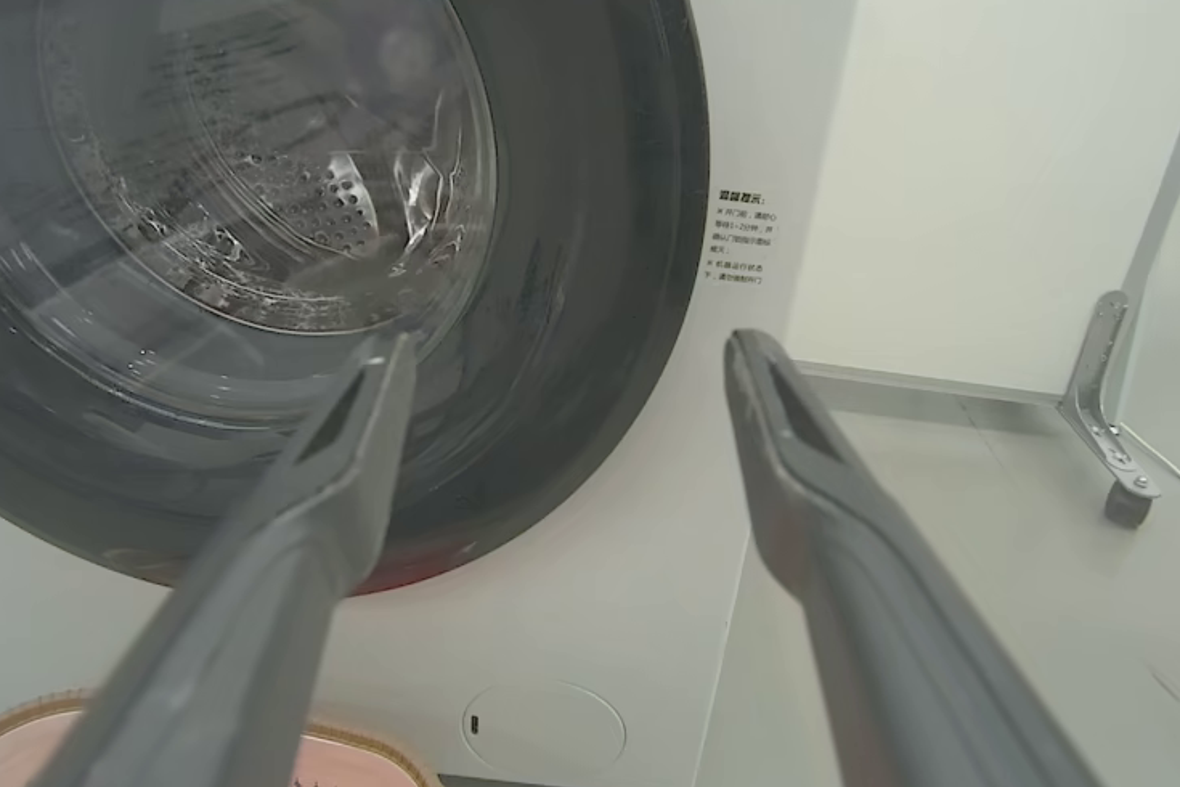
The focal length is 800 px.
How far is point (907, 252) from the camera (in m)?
1.02
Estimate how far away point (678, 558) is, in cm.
47.7
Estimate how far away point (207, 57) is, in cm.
40.3
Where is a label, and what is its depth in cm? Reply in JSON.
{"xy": [742, 220], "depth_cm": 38.9}
